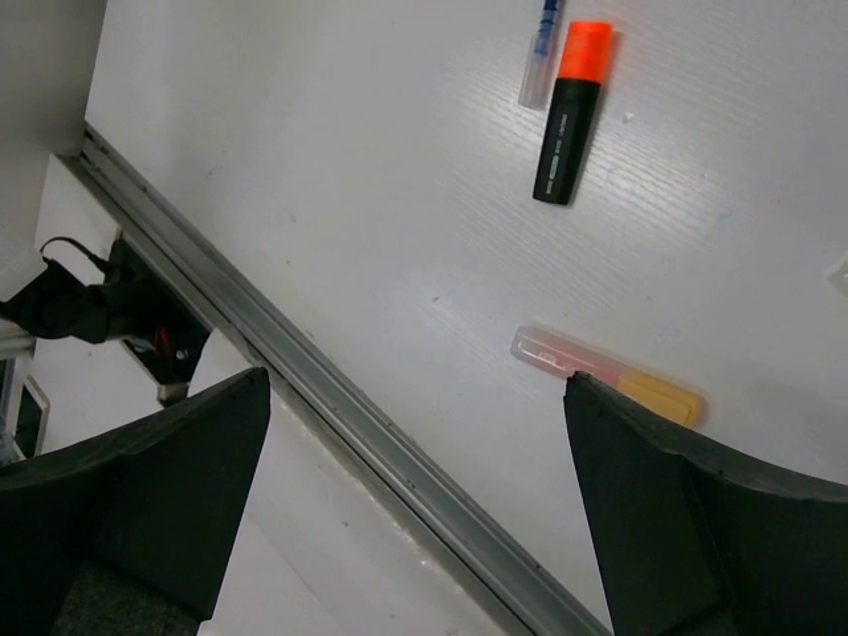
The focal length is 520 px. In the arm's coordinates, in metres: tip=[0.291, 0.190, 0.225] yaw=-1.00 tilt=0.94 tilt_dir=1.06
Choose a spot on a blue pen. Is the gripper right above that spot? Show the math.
Blue pen: at (534, 93)
Going straight down, the gripper lands at: (609, 323)
Offset right in the image ≈ -0.048 m
Offset up in the image ≈ 0.147 m
Image right, in the arm's axes = (cos(yaw), sin(yaw)) = (cos(-1.00), sin(-1.00)) = (0.540, -0.841)
Image up, in the arm's axes = (-sin(yaw), cos(yaw)) = (0.841, 0.540)
Move = offset right · image right + offset up · image up = -0.048 · (0.540, -0.841) + 0.147 · (0.841, 0.540) = (0.098, 0.120) m
New position = tip + move = (0.291, 0.190) + (0.098, 0.120) = (0.389, 0.310) m
Length of the move = √(0.098² + 0.120²) = 0.155 m
Lined up (within 0.02 m)? 0.155 ≥ 0.02, so no
